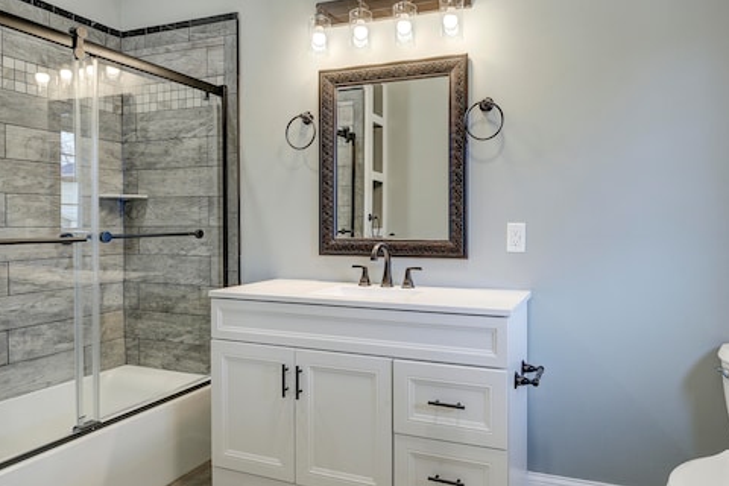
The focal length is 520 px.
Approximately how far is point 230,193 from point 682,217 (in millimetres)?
2096

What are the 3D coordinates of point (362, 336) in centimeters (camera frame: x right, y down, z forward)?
(0, 35, 194)

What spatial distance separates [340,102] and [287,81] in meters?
0.34

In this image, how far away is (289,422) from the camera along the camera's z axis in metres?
2.08

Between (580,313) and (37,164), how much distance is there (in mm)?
2556

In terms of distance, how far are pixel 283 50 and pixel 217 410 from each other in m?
1.70

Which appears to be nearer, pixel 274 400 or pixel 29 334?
pixel 274 400

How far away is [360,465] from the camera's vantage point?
195 centimetres

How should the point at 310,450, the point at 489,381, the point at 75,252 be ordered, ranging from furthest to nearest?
the point at 75,252, the point at 310,450, the point at 489,381

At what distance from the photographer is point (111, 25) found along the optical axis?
3077 mm

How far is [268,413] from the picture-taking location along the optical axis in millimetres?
2120

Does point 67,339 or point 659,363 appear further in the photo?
point 67,339

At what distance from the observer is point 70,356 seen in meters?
2.64

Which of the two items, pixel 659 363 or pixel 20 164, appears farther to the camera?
pixel 20 164

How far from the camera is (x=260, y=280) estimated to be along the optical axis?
107 inches

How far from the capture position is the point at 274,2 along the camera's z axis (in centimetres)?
264

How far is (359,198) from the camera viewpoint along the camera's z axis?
2.44 m

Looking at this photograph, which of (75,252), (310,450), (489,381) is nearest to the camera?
(489,381)

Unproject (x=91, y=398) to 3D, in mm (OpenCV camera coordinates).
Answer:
(-1127, 647, 2284)

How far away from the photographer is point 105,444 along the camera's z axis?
2154mm

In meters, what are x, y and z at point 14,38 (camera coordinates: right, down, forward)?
(-1.54, -0.91, 2.44)

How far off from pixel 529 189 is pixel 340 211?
0.88 metres

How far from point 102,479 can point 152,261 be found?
1138mm
